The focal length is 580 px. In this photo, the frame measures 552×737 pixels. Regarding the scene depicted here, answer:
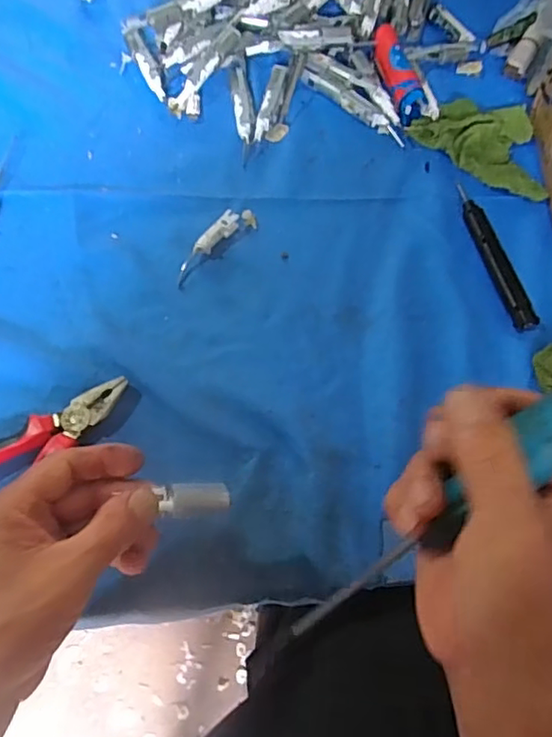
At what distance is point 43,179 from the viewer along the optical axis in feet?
1.787

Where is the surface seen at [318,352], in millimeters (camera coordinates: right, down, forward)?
(35, -13, 481)

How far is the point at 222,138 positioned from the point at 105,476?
381 mm

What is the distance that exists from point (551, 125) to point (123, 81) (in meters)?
0.436

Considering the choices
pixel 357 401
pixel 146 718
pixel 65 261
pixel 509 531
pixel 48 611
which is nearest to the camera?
pixel 509 531

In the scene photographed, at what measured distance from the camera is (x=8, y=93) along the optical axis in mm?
590

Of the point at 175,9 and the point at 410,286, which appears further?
the point at 175,9

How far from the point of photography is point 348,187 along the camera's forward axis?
0.562 metres

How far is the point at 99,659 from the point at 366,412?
76.5 centimetres

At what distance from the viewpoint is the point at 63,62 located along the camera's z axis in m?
0.617

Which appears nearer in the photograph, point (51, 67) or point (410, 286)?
point (410, 286)

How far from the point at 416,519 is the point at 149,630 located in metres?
0.826

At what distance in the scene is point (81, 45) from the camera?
630mm

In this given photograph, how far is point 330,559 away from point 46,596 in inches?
7.62

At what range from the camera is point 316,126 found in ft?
1.960

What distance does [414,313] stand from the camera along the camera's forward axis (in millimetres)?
499

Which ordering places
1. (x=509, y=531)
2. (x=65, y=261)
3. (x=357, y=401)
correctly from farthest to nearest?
1. (x=65, y=261)
2. (x=357, y=401)
3. (x=509, y=531)

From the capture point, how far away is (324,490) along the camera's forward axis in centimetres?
42.3

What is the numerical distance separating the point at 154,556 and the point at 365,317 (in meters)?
0.256

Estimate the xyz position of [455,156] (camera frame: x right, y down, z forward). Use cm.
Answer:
(18.1, -21.2, 58.0)

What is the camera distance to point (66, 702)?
3.053 feet

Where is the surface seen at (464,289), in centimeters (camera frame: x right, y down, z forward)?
(16.7, -7.0, 51.1)
